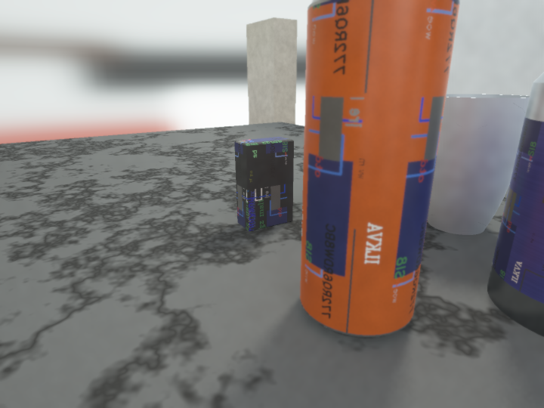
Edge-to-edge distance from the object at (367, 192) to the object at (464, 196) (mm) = 86
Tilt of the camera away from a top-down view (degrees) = 71
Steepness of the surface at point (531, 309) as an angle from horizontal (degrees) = 90
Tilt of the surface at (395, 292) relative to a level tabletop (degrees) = 90
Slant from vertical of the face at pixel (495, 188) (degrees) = 9
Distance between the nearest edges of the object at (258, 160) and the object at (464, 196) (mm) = 93
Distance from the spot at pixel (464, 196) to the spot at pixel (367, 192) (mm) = 145
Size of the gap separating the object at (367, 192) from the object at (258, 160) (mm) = 81
